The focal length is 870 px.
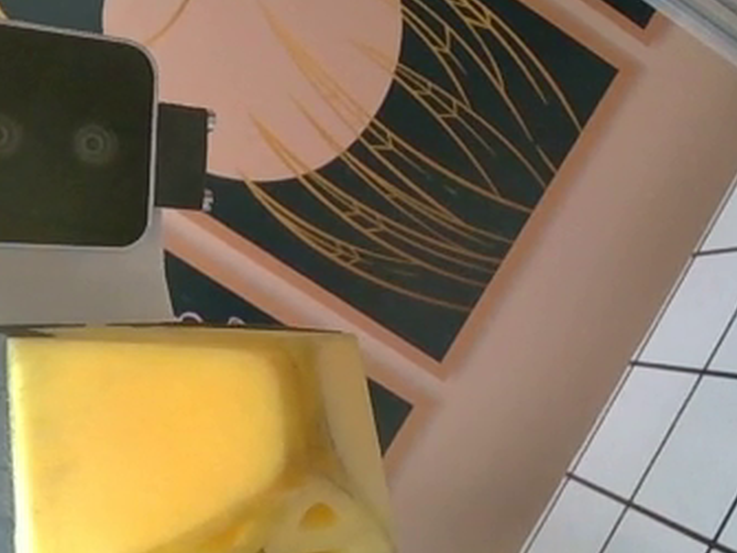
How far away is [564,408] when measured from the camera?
74.9 centimetres

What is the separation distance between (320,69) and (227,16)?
0.09 m

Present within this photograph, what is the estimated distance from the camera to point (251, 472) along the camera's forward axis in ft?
0.30

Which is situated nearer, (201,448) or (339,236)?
(201,448)

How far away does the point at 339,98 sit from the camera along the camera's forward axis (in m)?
0.74

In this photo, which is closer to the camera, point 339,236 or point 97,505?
point 97,505

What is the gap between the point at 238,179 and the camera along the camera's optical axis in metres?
0.73

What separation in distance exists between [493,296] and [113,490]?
67.2cm

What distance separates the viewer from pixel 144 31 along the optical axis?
721mm

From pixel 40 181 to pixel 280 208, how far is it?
0.57 meters

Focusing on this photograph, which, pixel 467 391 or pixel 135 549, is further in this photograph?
pixel 467 391

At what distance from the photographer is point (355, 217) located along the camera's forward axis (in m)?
0.74

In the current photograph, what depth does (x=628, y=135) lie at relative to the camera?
30.64 inches

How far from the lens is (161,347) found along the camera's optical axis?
3.89 inches

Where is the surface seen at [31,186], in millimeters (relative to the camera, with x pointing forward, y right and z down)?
(165, -65, -17)

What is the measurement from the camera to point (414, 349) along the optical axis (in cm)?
74.0

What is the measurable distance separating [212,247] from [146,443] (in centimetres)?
63.9

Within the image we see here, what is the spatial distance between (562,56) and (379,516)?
2.379 ft

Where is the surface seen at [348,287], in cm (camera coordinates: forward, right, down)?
(73.8, -1.7, 0.9)

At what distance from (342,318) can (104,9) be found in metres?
0.32

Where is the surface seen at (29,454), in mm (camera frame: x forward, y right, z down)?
(99, -39, 21)
